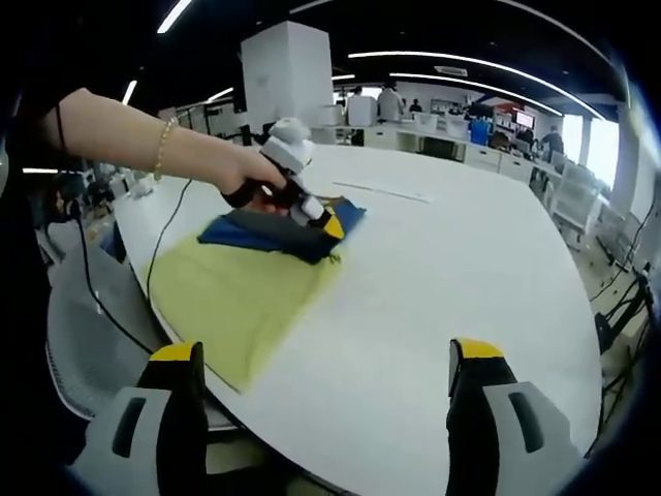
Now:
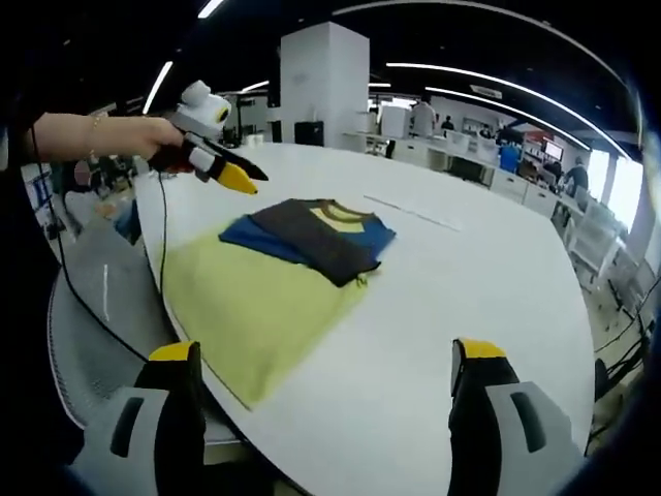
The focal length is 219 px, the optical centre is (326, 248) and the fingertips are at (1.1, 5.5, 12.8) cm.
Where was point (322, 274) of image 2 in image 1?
[296, 256]
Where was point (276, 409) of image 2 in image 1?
[265, 391]
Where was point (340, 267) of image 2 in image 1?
[313, 249]
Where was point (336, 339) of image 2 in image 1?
[315, 315]
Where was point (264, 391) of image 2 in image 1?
[249, 372]
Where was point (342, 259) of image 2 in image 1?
[314, 242]
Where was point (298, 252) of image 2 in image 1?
[272, 241]
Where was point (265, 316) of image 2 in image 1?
[246, 303]
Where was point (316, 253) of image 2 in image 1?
[289, 240]
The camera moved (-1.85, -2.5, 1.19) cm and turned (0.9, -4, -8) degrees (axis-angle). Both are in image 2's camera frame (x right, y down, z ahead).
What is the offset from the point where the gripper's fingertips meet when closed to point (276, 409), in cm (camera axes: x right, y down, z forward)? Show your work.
Match in image 1: (265, 391)
Lens distortion: too large to triangulate
Estimated depth ≈ 17.3 cm
Right of the camera ≈ -5.0 cm
Down from the camera ≈ 16.2 cm
From the fingertips = (right, down, depth) - fingertips = (-5.0, 16.2, 17.3) - (1.1, 5.5, 12.8) = (-6.1, 10.7, 4.5) cm
Between the fingers? no
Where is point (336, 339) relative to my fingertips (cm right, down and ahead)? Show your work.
Match in image 1: (315, 315)
Lens distortion: too large to triangulate
Estimated depth ≈ 24.9 cm
Right of the camera ≈ 1.2 cm
Down from the camera ≈ 11.0 cm
From the fingertips = (right, down, depth) - fingertips = (1.2, 11.0, 24.9) - (1.1, 5.5, 12.8) = (0.1, 5.5, 12.1) cm
Between the fingers? no
